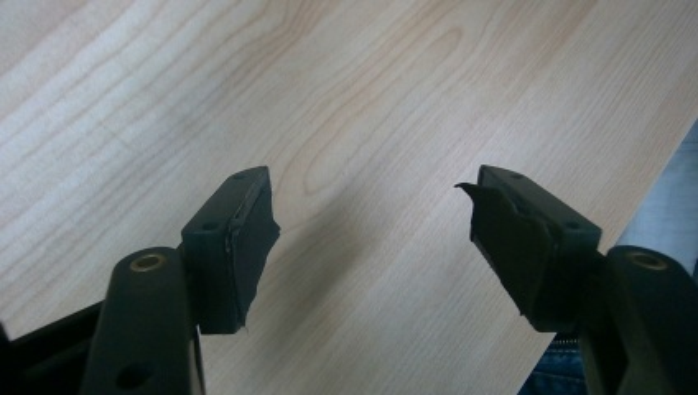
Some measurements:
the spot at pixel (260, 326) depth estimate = 141 millimeters
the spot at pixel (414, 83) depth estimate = 161 millimeters
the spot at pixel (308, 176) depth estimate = 149 millimeters
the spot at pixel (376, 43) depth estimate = 158 millimeters
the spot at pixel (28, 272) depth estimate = 128 millimeters
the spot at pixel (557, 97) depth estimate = 174 millimeters
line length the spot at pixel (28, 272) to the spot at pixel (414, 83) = 168 millimeters
